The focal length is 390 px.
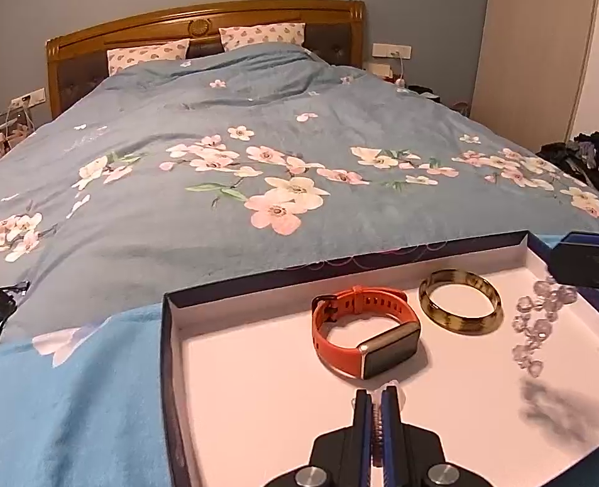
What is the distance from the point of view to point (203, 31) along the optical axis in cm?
181.1

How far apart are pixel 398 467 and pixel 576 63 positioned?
86.08 inches

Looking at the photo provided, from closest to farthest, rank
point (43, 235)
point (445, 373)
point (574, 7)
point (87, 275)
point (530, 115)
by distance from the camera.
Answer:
point (445, 373)
point (87, 275)
point (43, 235)
point (574, 7)
point (530, 115)

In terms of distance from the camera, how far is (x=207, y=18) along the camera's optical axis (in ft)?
5.87

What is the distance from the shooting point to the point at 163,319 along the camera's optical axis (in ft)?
0.72

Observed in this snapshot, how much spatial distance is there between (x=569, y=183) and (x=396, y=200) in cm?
50.5

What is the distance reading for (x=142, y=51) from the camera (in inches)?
66.85

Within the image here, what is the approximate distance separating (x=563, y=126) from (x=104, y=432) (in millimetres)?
2205

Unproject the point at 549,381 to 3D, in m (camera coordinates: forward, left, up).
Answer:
(0.196, -0.156, -0.085)

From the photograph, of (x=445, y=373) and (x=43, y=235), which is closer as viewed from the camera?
(x=445, y=373)

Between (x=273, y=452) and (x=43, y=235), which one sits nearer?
(x=273, y=452)

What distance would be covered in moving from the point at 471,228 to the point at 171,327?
1.410ft

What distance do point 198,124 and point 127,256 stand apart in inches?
20.95

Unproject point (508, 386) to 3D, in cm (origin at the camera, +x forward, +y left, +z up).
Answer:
(19.7, -12.4, -8.5)

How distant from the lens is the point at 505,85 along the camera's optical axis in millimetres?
2038

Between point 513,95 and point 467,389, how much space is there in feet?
7.76

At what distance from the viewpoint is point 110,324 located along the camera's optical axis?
0.821ft

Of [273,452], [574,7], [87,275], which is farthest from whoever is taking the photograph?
[574,7]

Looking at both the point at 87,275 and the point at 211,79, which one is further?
the point at 211,79

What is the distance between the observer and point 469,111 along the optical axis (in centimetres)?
245.0

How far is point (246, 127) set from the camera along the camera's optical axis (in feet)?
2.89

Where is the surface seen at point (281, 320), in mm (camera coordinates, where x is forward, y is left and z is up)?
(255, 13, -51)

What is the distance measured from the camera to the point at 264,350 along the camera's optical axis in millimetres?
233
